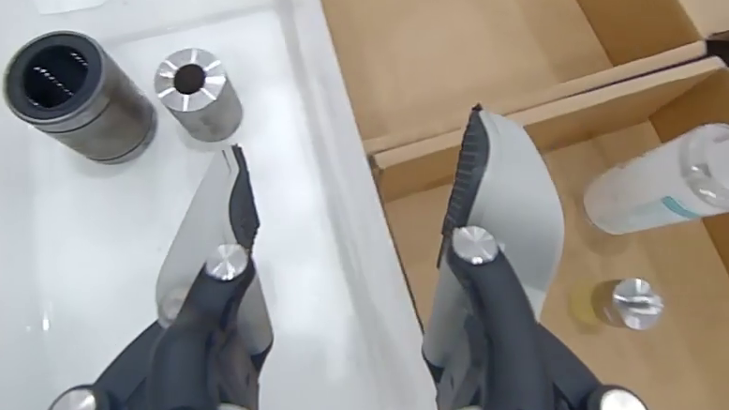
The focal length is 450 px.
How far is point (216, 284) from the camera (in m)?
0.084
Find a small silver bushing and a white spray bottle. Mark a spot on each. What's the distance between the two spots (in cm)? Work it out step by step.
Small silver bushing: pixel (195, 90), depth ≈ 25.4 cm
White spray bottle: pixel (701, 181), depth ≈ 18.9 cm
Difference across the image ≈ 24.9 cm
Depth difference = 25.4 - 18.9 = 6.5 cm
Distance = √(difference across the image² + depth difference²) = √(24.9² + 6.5²) = 25.7 cm
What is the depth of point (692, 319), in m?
0.262
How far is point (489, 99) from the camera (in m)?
0.300
